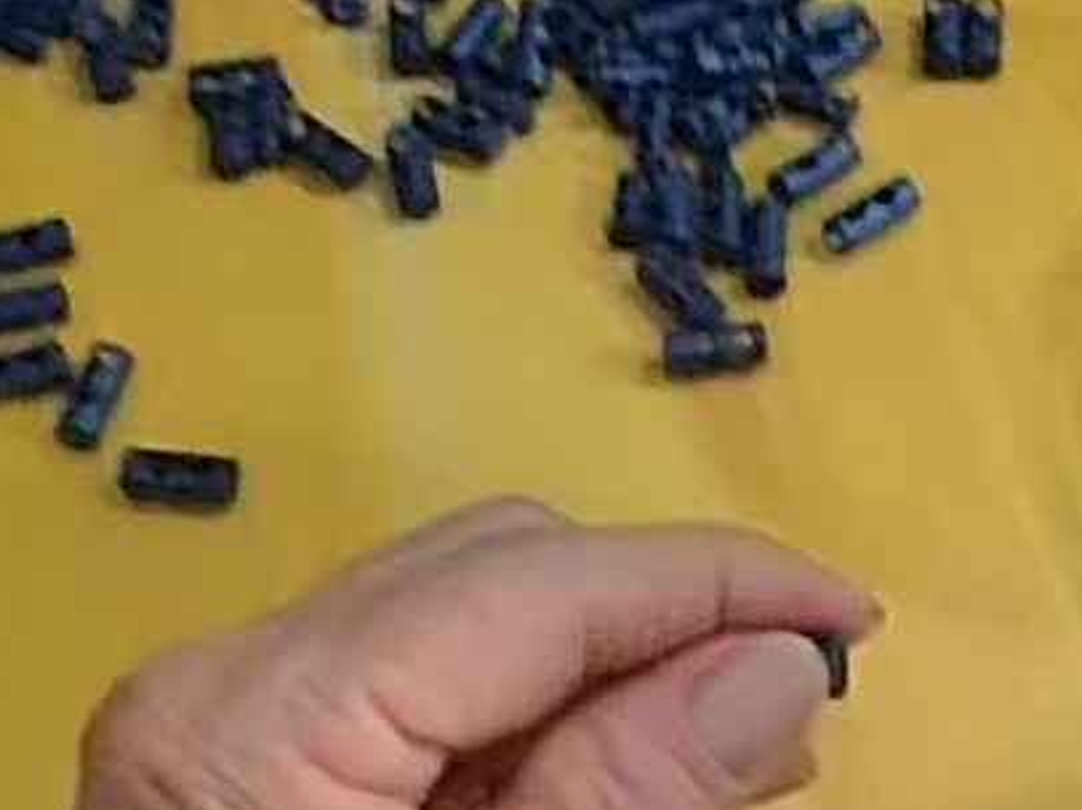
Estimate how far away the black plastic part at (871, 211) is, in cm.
32.4
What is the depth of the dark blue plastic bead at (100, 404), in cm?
29.7
